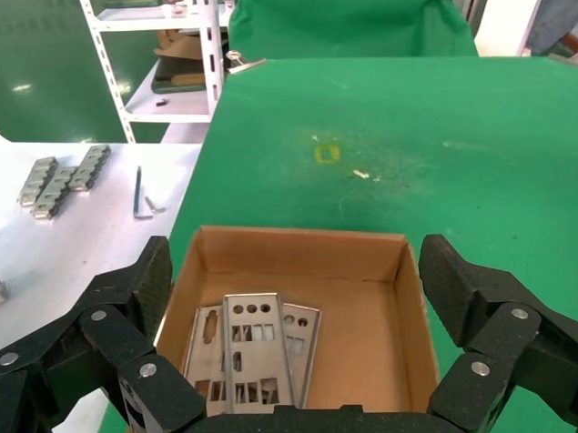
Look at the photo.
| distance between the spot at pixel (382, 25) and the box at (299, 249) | 100.2 cm. |
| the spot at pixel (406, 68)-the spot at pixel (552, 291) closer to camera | The spot at pixel (552, 291). |
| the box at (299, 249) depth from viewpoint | 33.7 cm. |
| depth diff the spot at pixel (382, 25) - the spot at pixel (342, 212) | 70.1 cm. |
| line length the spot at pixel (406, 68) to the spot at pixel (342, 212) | 37.3 cm. |
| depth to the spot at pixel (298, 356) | 30.3 cm. |
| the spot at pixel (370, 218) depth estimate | 41.7 cm. |
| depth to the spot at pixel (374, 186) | 45.6 cm. |
